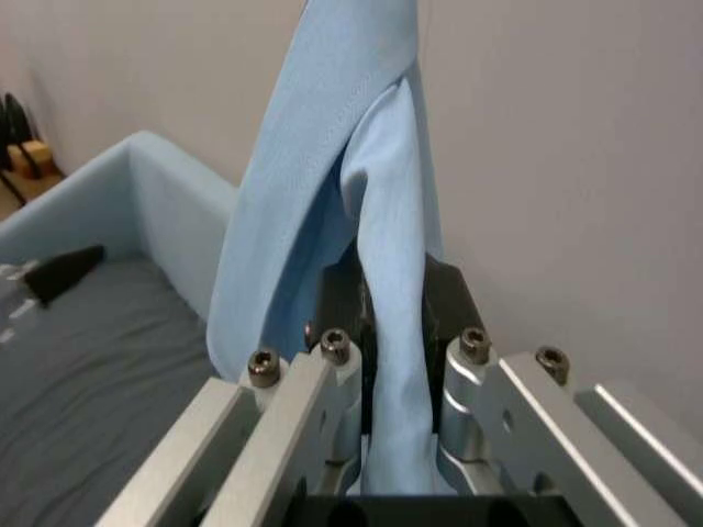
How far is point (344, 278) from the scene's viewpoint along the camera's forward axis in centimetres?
11.7

